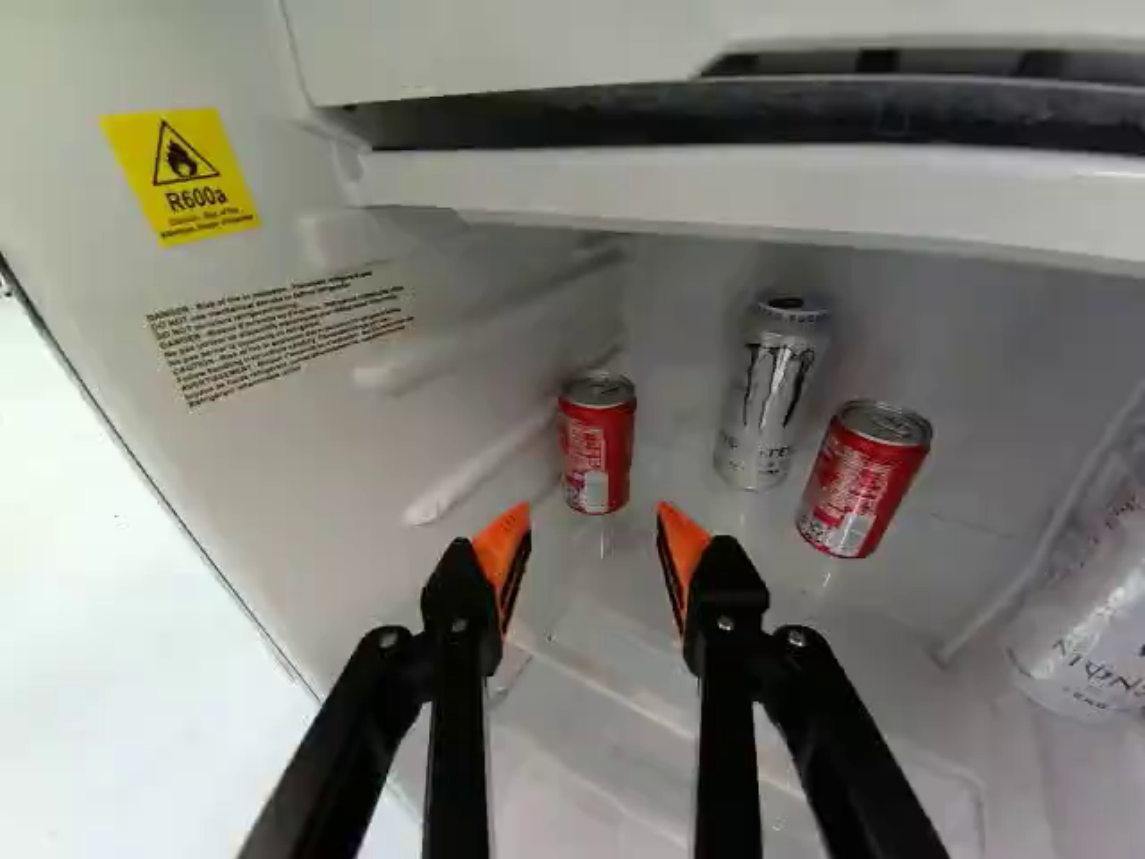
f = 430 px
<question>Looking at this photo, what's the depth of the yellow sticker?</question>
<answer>approx. 11.8 cm</answer>
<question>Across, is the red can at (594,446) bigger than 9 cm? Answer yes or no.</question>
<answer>no</answer>
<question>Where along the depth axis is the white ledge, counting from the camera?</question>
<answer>approx. 9.9 cm</answer>
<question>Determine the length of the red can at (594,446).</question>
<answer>approx. 11.0 cm</answer>
